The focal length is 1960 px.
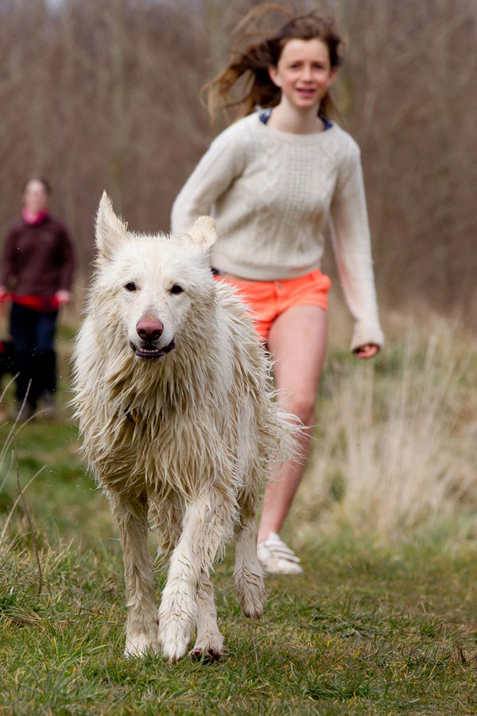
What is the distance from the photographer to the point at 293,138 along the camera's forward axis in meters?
10.2

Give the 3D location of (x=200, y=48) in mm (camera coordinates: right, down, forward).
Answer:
(-795, -6520, 41187)

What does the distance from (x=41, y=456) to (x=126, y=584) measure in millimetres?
13364

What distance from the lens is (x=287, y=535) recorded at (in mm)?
15836

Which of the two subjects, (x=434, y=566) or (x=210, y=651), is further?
(x=434, y=566)

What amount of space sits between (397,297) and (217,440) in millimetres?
29963

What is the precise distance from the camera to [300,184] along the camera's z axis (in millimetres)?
10094

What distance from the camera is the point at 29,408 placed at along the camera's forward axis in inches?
813

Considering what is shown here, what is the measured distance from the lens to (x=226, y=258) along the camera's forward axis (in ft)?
33.7

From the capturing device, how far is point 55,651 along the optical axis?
624 cm

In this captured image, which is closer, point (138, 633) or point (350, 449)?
point (138, 633)

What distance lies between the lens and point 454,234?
1761 inches

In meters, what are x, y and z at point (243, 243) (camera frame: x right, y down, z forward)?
(0.03, -0.60, 10.20)

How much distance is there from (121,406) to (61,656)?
91cm

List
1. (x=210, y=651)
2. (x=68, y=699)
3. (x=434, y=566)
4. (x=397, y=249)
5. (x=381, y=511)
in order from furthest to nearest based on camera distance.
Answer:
1. (x=397, y=249)
2. (x=381, y=511)
3. (x=434, y=566)
4. (x=210, y=651)
5. (x=68, y=699)

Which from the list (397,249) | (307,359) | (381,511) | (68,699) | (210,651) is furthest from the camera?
(397,249)

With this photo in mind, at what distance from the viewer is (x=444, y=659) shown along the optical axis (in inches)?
293

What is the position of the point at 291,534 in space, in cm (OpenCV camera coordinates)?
(43, 144, 1602)

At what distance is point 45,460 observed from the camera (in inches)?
781

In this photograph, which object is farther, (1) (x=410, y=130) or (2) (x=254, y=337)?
(1) (x=410, y=130)

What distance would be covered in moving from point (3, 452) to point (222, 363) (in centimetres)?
195

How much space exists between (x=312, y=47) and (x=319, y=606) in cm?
305

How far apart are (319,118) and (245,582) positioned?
3.75 meters
